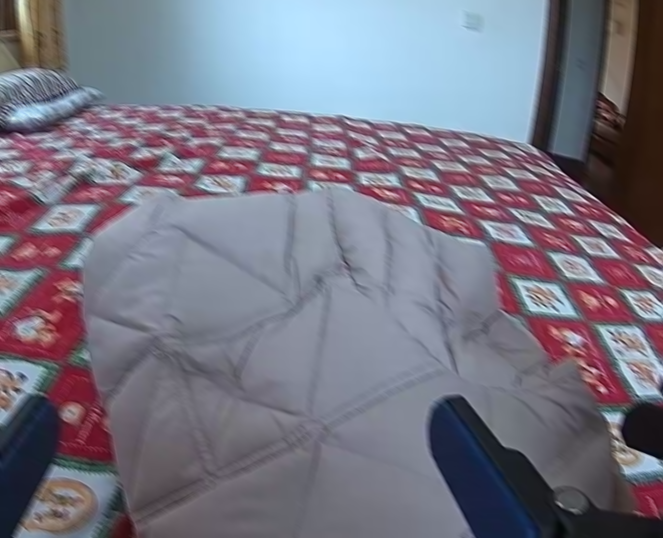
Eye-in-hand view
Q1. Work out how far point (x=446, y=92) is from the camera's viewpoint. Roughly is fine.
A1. 221 centimetres

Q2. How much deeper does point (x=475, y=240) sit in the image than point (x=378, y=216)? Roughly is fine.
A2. 38 centimetres

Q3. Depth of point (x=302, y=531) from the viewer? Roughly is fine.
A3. 16 centimetres

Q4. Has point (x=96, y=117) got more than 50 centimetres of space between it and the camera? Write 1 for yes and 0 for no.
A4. 1

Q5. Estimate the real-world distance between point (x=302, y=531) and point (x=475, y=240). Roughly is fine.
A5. 57 centimetres

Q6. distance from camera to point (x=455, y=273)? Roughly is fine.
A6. 28 centimetres

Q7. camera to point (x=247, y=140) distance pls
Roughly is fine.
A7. 103 centimetres

